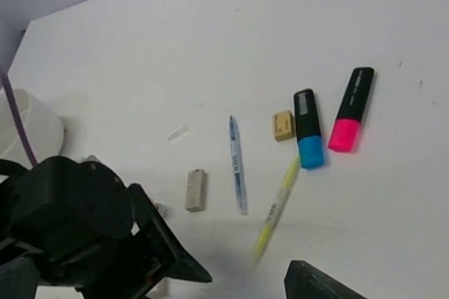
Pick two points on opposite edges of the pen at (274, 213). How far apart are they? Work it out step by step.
Actual span ≈ 13.4 cm
Opposite edges: (252, 265), (299, 158)
Span in the image = √((299 - 252)² + (265 - 158)²) = 117 px
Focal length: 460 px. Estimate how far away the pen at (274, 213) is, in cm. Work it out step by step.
Distance = focal length · actual span / span in the image = 460 · 13.4 / 117 = 52.7 cm
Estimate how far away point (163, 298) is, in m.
0.544
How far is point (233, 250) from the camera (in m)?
0.519
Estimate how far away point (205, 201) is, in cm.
56.8
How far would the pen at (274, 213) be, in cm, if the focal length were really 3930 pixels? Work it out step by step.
Distance = focal length · actual span / span in the image = 3930 · 13.4 / 117 = 450.1 cm
